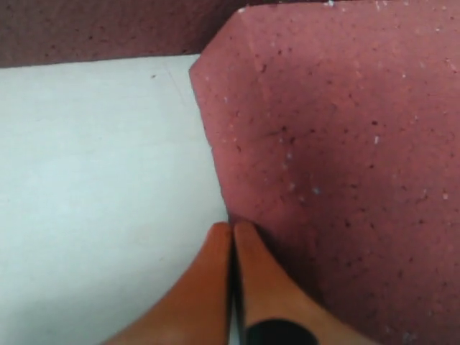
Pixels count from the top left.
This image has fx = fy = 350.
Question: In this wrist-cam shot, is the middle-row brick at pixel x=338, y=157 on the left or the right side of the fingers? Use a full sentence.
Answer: The lateral correction needed for the middle-row brick at pixel x=338, y=157 is to the right.

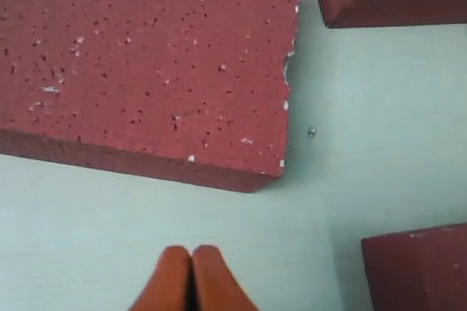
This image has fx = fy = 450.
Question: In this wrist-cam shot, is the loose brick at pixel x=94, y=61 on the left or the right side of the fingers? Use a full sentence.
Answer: The lateral correction needed for the loose brick at pixel x=94, y=61 is to the left.

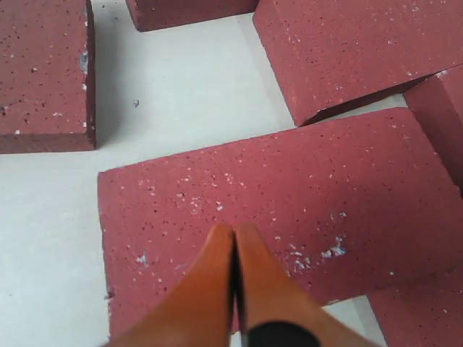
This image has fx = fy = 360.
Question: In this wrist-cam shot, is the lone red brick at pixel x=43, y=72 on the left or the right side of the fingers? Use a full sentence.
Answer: The lateral correction needed for the lone red brick at pixel x=43, y=72 is to the left.

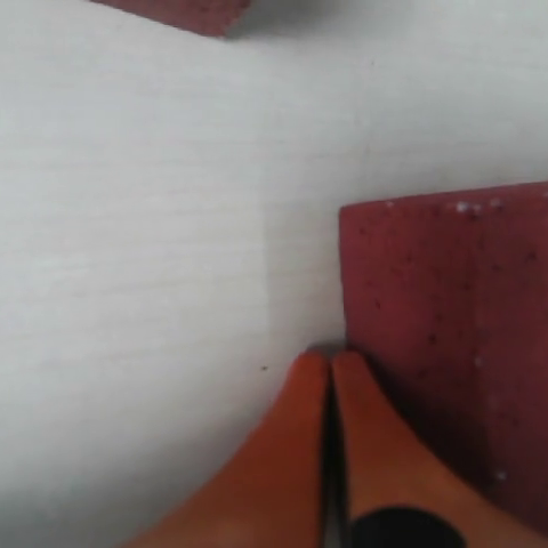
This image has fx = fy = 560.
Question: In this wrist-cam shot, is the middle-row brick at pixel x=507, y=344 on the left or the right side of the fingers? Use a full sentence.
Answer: The lateral correction needed for the middle-row brick at pixel x=507, y=344 is to the right.

